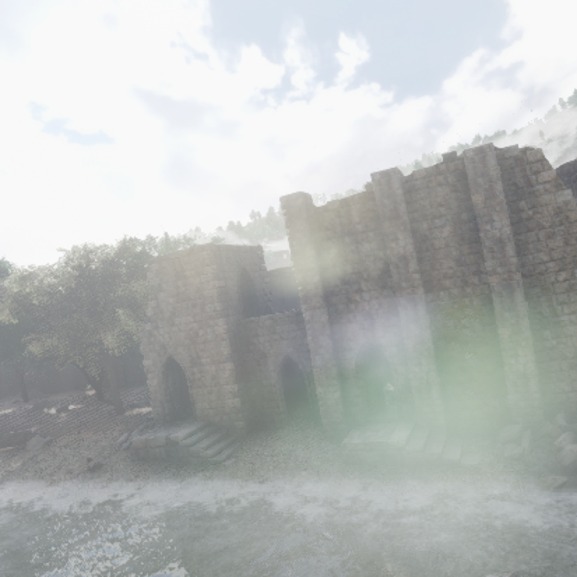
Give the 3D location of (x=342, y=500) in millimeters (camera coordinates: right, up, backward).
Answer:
(2283, -8691, -18013)

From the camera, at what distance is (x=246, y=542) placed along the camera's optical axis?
17.0 meters

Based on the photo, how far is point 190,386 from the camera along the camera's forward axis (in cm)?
2648

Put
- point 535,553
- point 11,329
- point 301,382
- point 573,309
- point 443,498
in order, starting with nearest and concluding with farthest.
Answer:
point 535,553
point 443,498
point 573,309
point 301,382
point 11,329

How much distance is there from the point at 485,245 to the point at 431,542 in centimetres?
1195

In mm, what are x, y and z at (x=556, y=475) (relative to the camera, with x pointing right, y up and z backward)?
(10149, -7092, -15676)

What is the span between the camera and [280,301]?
39597mm

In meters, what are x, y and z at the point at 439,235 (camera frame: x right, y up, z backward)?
(7.01, 2.45, -19.98)

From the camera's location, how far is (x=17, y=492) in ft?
82.5

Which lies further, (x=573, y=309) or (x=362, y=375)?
(x=362, y=375)

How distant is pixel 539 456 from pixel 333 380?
32.4ft

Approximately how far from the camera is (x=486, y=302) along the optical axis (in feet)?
63.0

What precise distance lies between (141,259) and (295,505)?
24117 millimetres

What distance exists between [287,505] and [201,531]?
11.5 ft

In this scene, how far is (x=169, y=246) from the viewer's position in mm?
37115

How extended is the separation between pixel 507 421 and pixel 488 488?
3.83m

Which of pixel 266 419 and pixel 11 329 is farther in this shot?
pixel 11 329

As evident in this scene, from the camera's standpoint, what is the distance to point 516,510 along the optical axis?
49.2 ft

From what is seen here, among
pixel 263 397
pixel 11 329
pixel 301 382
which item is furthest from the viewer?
pixel 11 329

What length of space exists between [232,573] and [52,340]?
23502 millimetres

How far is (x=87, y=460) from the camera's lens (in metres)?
25.9

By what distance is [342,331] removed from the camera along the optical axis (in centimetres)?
2253

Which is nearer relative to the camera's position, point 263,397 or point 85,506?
point 85,506
